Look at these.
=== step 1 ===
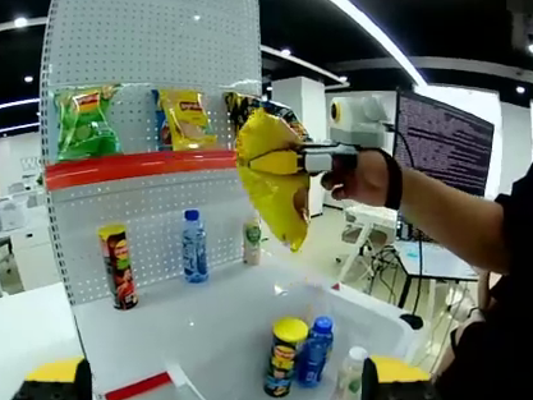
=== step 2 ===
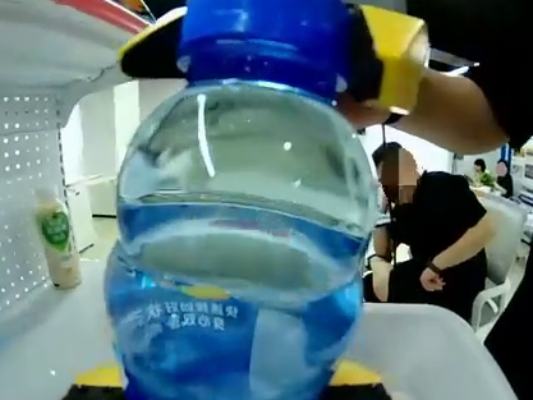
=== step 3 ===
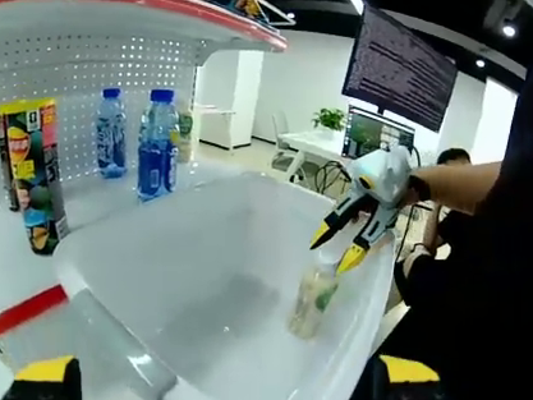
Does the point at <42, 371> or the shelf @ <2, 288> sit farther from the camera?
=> the shelf @ <2, 288>
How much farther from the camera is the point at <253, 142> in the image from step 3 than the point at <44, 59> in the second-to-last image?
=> 5262 mm
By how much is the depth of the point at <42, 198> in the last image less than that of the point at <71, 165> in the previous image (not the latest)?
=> 3133 mm
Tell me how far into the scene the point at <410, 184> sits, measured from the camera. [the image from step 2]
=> 1032 mm
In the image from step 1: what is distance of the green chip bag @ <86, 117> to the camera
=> 361 mm
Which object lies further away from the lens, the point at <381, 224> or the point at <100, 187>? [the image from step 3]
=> the point at <100, 187>
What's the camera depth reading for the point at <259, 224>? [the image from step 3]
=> 543 mm
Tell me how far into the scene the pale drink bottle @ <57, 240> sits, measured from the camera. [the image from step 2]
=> 326 mm
